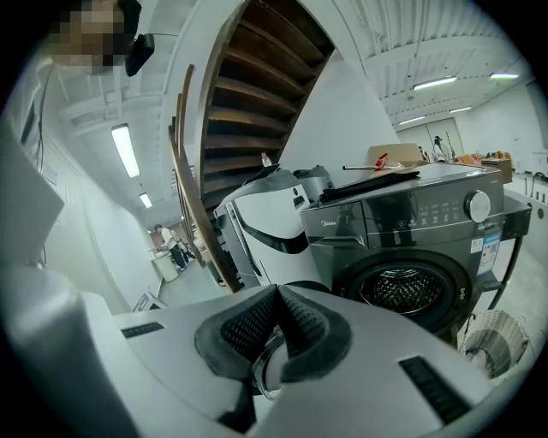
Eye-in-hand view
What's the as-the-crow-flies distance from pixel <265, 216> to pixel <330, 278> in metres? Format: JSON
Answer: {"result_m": 0.5}
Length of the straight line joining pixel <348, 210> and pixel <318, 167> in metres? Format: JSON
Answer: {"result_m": 1.3}
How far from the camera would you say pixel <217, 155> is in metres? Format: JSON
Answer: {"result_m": 1.3}
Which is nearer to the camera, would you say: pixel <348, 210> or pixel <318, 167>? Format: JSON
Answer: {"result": "pixel <348, 210>"}
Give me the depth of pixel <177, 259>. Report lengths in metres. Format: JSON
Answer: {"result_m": 3.5}
